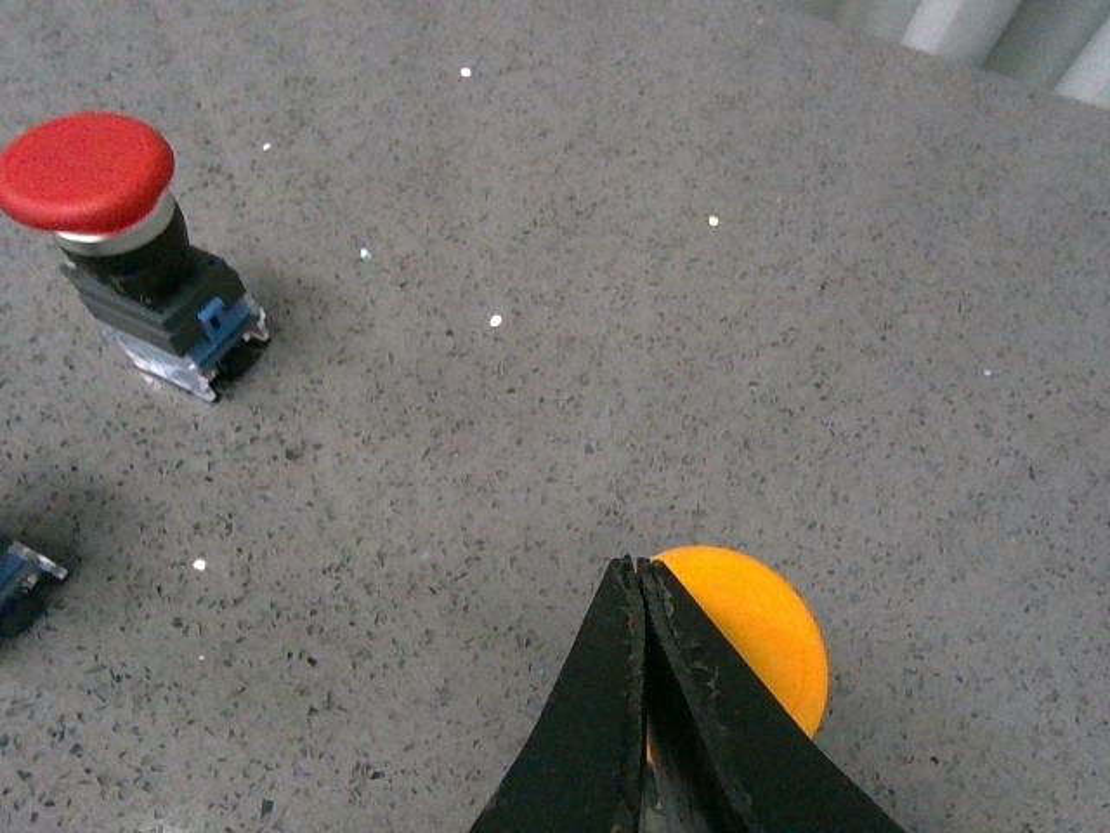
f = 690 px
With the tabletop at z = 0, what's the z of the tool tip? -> The tips are 3.5 inches up.
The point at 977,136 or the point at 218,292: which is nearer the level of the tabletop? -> It's the point at 977,136.
